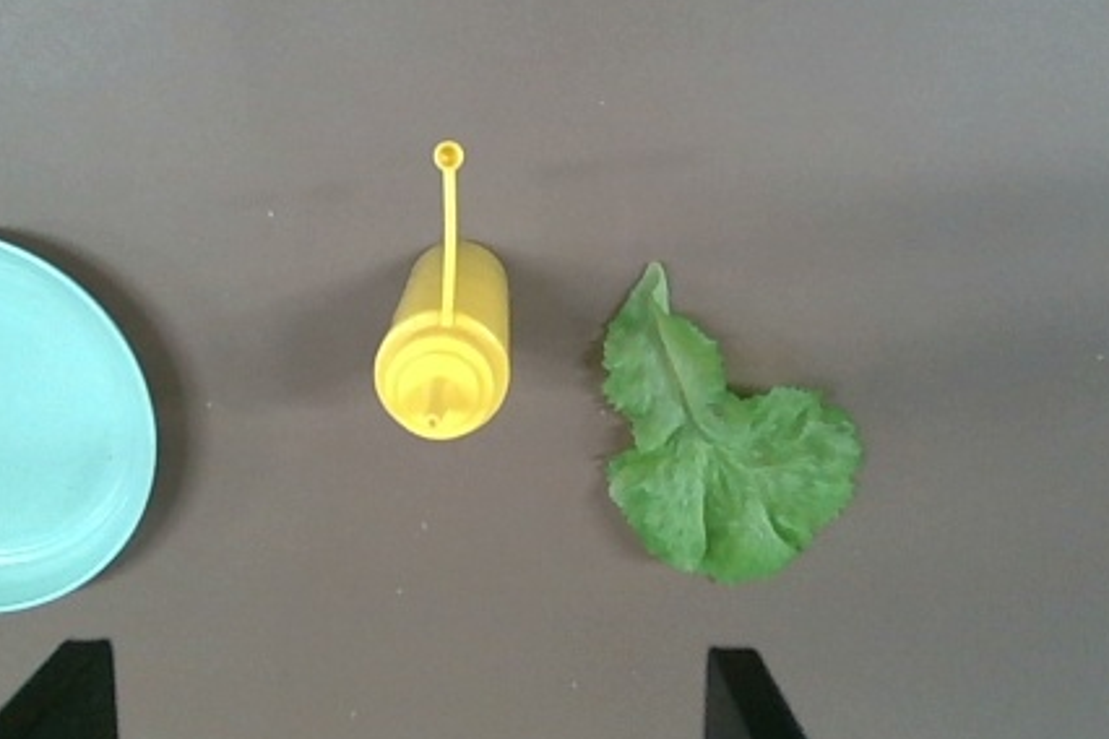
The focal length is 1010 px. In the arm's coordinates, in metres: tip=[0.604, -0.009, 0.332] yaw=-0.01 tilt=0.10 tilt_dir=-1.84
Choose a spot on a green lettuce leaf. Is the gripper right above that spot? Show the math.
Green lettuce leaf: at (730, 480)
Where the gripper would land: (460, 370)
Offset right in the image ≈ 0.127 m
Offset up in the image ≈ -0.098 m
Image right, in the arm's axes = (cos(yaw), sin(yaw)) = (cos(-0.01), sin(-0.01)) = (1.000, -0.010)
Image up, in the arm's axes = (-sin(yaw), cos(yaw)) = (0.010, 1.000)
Move = offset right · image right + offset up · image up = 0.127 · (1.000, -0.010) + (-0.098) · (0.010, 1.000) = (0.126, -0.099) m
Goal = tip + move = (0.604, -0.009) + (0.126, -0.099) = (0.730, -0.108) m
Distance to move = √(0.126² + (-0.099)²) = 0.160 m
Lined up (within 0.02 m)? 0.160 ≥ 0.02, so no
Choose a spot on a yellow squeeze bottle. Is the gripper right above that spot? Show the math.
Yellow squeeze bottle: at (441, 362)
Where the gripper would land: (460, 370)
Offset right in the image ≈ -0.006 m
Offset up in the image ≈ 0.002 m
Image right, in the arm's axes = (cos(yaw), sin(yaw)) = (cos(-0.01), sin(-0.01)) = (1.000, -0.010)
Image up, in the arm's axes = (-sin(yaw), cos(yaw)) = (0.010, 1.000)
Move = offset right · image right + offset up · image up = -0.006 · (1.000, -0.010) + 0.002 · (0.010, 1.000) = (-0.006, 0.002) m
Goal = tip + move = (0.604, -0.009) + (-0.006, 0.002) = (0.598, -0.007) m
Distance to move = √((-0.006)² + 0.002²) = 0.006 m
Lined up (within 0.02 m)? 0.006 < 0.02, so yes
